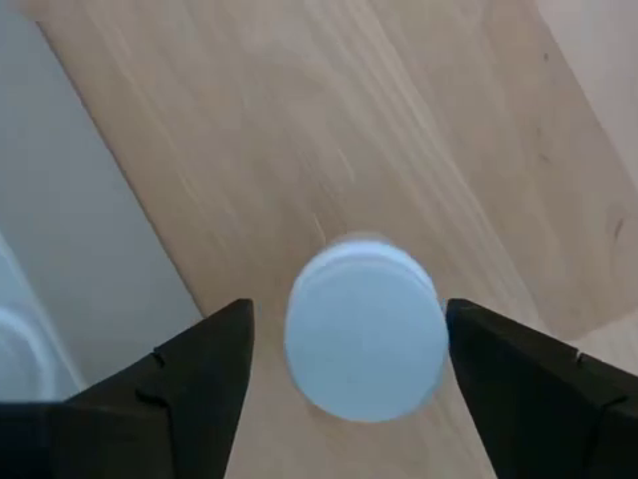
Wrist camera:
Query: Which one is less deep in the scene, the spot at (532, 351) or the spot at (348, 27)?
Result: spot at (532, 351)
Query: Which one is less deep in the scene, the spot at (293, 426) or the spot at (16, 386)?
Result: spot at (16, 386)
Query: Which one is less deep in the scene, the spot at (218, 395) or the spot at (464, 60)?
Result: spot at (218, 395)
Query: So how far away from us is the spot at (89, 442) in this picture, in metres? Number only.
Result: 0.040
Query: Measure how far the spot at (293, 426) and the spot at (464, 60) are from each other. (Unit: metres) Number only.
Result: 0.151
